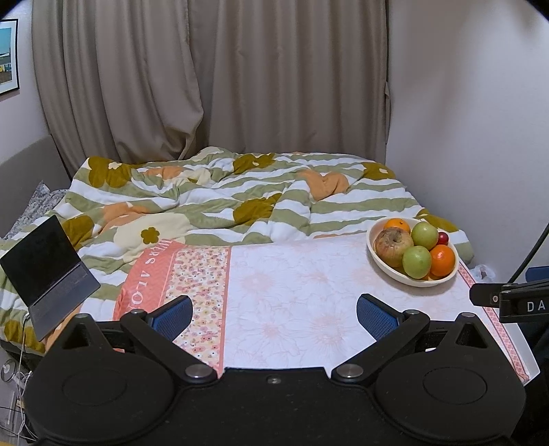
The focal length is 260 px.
From the camera, how far is the spot at (167,233)?
1) 1.764 m
2) 0.817 m
2

Say the depth of the spot at (72,173).
1) 1.270 m
2) 2.180 m
3) 3.741 m
1

depth of the spot at (350,225)
1) 0.458 m
2) 0.827 m
3) 1.494 m
4) 0.253 m
2

Work out how far the spot at (137,77) is from the camera's viewpoint.
1) 1.861 m
2) 1.028 m
2

What is the distance between the camera and the spot at (372,138)?
1) 1.454 m
2) 0.939 m
1

From this vantage point, how far off is the spot at (456,280)?
1) 0.403 m
2) 0.172 m
3) 0.617 m
4) 0.264 m
1

